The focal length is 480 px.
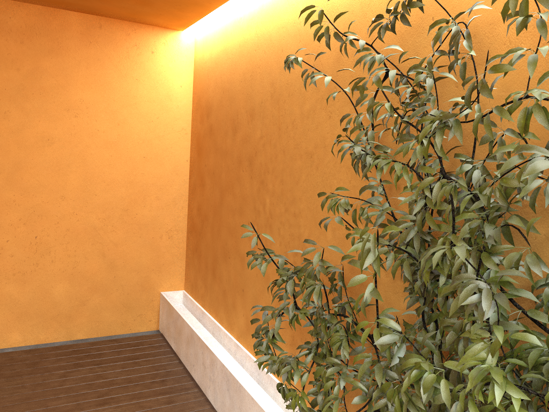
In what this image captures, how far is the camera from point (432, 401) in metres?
1.27

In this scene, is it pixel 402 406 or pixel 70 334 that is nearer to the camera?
pixel 402 406

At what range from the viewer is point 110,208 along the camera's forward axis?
4.52 meters

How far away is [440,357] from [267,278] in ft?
5.98

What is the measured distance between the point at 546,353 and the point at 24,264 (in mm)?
4176

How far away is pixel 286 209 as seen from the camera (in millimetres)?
3044

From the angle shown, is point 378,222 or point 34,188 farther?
point 34,188

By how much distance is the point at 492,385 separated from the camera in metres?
1.15

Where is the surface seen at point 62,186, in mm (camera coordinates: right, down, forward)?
(-1919, -172, 4303)

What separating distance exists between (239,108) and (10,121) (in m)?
2.01

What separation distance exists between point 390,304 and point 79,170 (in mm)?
3268

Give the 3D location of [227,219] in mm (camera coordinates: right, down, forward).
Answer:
(-392, 109, 3932)

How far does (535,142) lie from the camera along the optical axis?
1566 mm

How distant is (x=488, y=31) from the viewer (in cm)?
173

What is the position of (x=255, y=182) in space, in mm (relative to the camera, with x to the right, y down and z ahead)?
(-138, -169, 3454)

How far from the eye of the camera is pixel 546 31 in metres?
1.21

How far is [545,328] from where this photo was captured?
135cm

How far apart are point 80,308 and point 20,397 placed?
1146 millimetres

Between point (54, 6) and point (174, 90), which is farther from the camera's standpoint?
point (174, 90)

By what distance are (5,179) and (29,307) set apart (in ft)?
3.83

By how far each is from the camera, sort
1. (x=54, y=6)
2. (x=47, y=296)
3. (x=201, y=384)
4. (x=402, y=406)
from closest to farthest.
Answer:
(x=402, y=406), (x=201, y=384), (x=54, y=6), (x=47, y=296)

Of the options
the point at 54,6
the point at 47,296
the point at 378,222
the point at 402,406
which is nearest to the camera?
the point at 402,406

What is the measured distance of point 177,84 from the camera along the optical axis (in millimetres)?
4664
